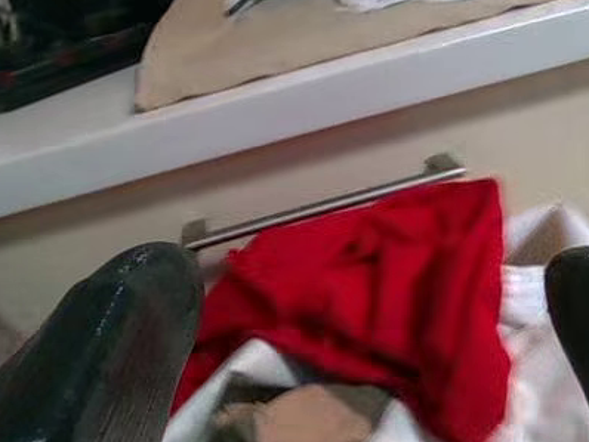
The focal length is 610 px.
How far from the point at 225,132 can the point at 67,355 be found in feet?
1.02

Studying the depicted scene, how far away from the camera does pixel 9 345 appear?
0.38m

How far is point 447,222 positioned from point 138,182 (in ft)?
0.64

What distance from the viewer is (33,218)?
39.0 centimetres

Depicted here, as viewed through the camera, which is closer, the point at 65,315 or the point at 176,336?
the point at 65,315

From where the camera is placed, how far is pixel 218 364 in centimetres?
31.4

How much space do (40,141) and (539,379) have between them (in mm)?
319

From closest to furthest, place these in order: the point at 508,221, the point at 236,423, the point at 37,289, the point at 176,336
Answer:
the point at 176,336 < the point at 236,423 < the point at 508,221 < the point at 37,289

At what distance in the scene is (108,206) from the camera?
15.53 inches

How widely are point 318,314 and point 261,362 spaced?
0.115ft

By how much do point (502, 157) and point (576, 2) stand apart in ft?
0.37

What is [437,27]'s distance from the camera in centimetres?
40.2

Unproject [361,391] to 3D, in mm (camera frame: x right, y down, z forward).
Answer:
(31, 78, 276)

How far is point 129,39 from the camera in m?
0.56

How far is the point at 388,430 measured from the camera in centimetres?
25.5

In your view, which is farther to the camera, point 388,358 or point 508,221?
point 508,221

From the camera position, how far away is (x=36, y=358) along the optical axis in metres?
0.07

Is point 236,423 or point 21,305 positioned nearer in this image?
point 236,423

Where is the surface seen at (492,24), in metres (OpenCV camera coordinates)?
(0.128, -0.127, 0.381)

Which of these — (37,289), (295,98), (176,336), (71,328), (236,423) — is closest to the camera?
(71,328)

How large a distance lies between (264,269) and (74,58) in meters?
0.33

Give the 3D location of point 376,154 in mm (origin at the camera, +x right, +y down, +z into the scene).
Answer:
(55, -44, 399)

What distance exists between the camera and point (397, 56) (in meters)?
0.36
